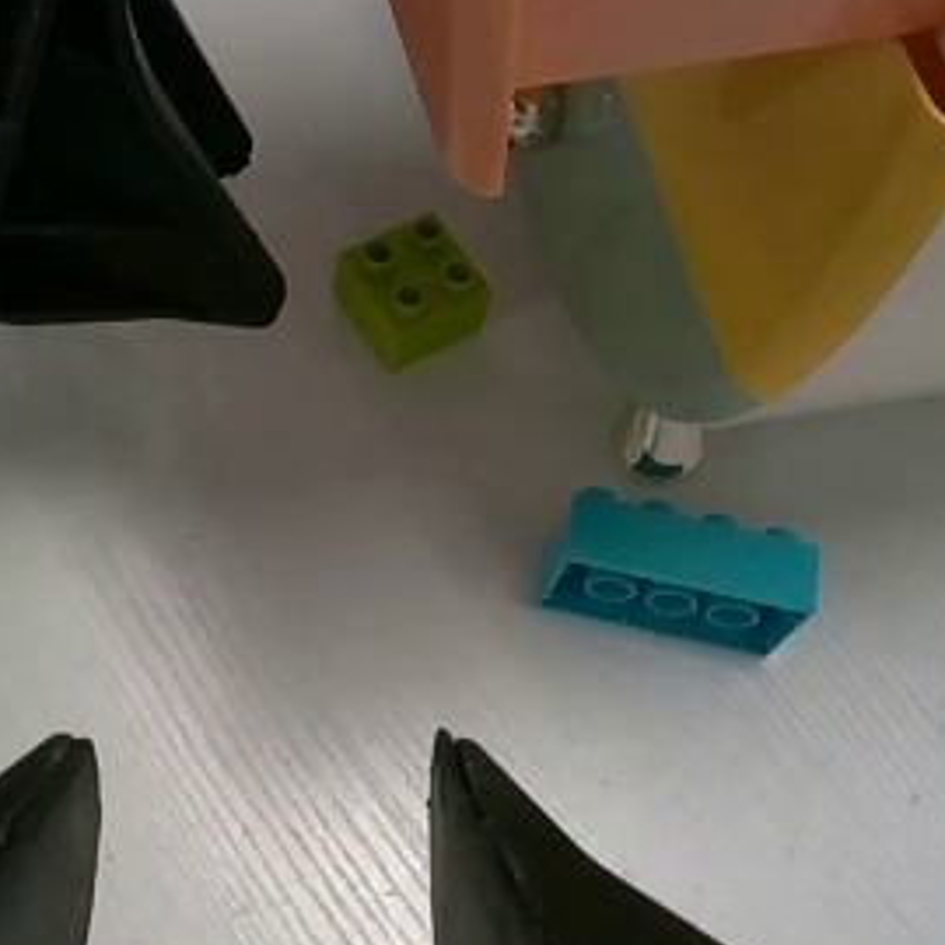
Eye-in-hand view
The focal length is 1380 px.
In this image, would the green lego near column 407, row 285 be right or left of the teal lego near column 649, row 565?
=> Left
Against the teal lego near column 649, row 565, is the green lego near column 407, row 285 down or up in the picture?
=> Up
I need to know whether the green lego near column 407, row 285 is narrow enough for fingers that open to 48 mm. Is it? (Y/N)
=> Y
